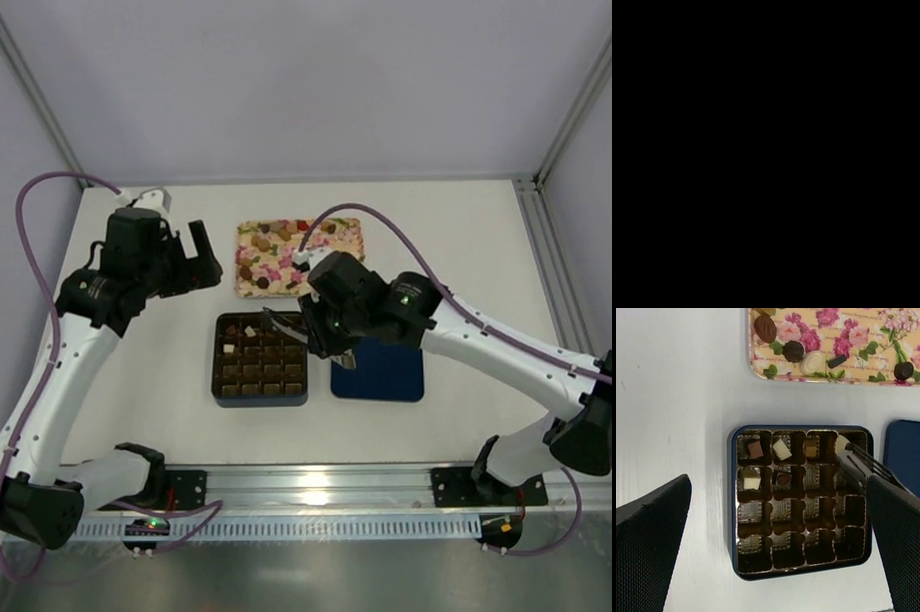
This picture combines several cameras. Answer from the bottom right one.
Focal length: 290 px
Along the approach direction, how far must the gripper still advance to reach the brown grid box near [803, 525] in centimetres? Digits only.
8.1
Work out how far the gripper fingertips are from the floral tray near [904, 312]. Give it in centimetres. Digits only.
41.8
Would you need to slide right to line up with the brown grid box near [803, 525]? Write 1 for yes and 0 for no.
1
